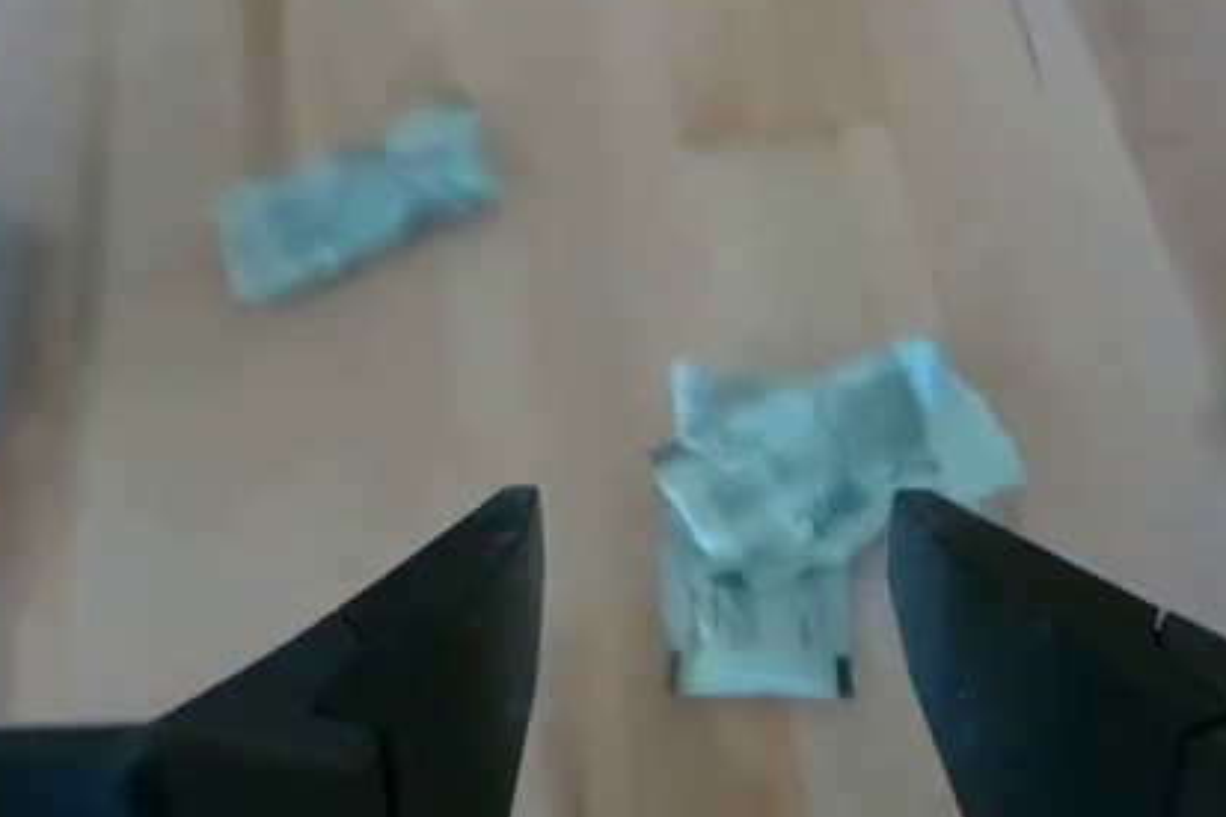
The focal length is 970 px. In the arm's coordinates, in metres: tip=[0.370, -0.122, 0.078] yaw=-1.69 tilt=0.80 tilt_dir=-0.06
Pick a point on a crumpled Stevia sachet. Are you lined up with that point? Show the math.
Crumpled Stevia sachet: pixel (817, 488)
Spot straight below the gripper: (712, 626)
Error right in the image ≈ 0.018 m
Error up in the image ≈ 0.022 m
Image right, in the arm's axes = (cos(yaw), sin(yaw)) = (cos(-1.69), sin(-1.69)) = (-0.119, -0.993)
Image up, in the arm's axes = (-sin(yaw), cos(yaw)) = (0.993, -0.119)
Move = error right · image right + error up · image up = 0.018 · (-0.119, -0.993) + 0.022 · (0.993, -0.119) = (0.020, -0.020) m
Goal = tip + move = (0.370, -0.122) + (0.020, -0.020) = (0.390, -0.142) m
Length of the move = √(0.020² + (-0.020)²) = 0.028 m
Lined up (within 0.02 m)? 0.028 ≥ 0.02, so no
